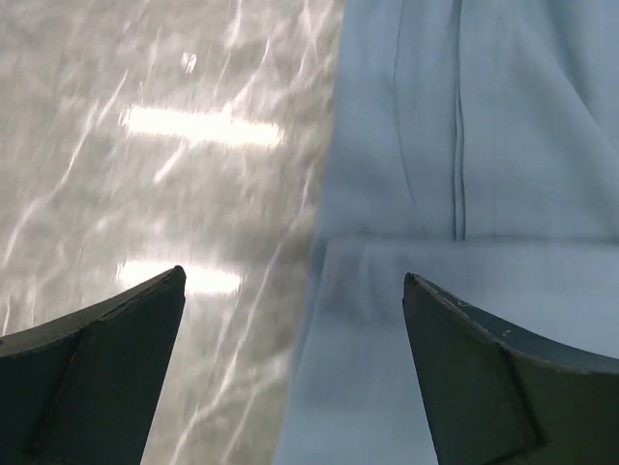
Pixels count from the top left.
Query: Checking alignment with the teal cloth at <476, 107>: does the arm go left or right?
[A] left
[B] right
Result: [B] right
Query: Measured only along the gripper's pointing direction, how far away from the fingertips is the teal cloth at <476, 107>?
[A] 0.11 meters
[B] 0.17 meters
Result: [A] 0.11 meters
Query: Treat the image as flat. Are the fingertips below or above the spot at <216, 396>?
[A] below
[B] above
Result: [B] above
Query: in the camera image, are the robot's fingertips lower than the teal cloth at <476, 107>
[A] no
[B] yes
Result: [B] yes
